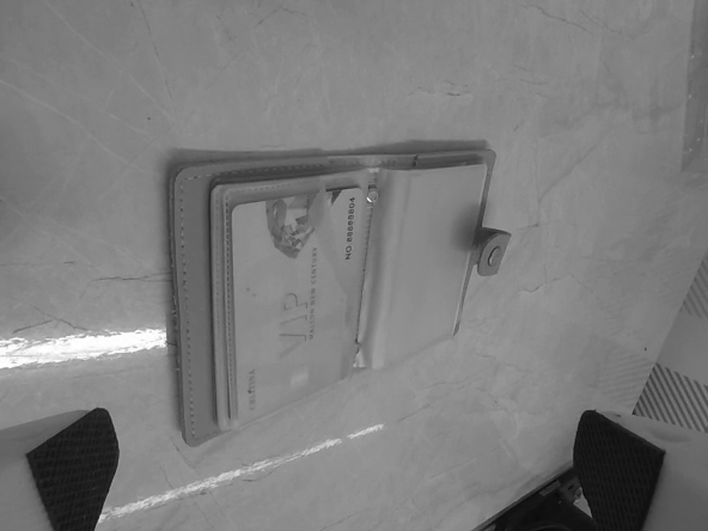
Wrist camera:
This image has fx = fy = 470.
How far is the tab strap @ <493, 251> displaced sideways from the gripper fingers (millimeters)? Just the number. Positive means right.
70
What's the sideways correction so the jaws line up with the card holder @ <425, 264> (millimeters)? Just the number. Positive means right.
38
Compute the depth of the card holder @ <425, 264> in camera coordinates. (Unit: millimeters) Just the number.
215
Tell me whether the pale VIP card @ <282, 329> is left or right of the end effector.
left
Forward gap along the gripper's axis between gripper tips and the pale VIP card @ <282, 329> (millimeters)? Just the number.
77
